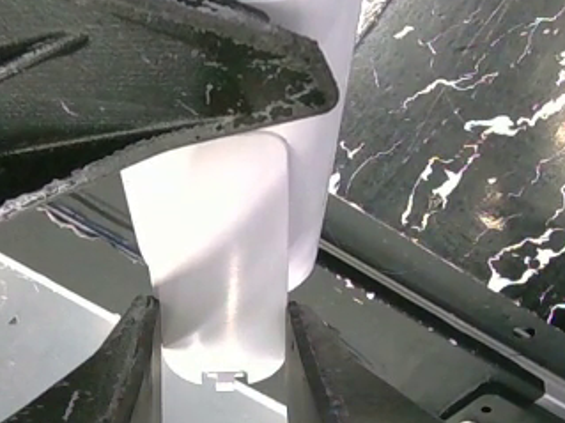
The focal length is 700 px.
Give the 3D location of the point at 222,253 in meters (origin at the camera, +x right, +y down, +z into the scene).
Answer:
(-0.011, 0.008, 0.130)

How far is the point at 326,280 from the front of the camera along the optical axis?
1.301 feet

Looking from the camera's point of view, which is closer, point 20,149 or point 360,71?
point 20,149

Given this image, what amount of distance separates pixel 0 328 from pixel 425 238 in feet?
0.992

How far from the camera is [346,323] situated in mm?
414

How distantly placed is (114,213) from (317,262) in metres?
0.120

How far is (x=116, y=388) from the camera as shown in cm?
9.3

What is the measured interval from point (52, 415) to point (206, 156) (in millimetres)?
50

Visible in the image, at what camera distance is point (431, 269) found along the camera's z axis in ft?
1.269

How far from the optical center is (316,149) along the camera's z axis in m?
0.120

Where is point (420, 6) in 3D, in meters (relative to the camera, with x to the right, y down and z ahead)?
(0.058, -0.086, 0.297)

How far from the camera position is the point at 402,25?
303 mm

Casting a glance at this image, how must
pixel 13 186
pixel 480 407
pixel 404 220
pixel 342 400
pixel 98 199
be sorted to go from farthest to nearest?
pixel 480 407 > pixel 98 199 > pixel 404 220 > pixel 13 186 > pixel 342 400

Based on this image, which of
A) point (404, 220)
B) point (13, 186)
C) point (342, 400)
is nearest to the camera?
point (342, 400)

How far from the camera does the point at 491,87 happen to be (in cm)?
31.3

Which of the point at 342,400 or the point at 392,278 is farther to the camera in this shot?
the point at 392,278

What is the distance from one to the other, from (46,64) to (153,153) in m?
0.022

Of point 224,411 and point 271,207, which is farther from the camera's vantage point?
point 224,411

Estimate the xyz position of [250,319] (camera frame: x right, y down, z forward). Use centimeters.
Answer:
(-0.7, 2.2, 14.2)

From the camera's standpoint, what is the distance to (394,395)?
93mm

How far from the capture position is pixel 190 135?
0.354 feet

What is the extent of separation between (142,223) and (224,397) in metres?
0.373

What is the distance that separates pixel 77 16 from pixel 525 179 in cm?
28.5
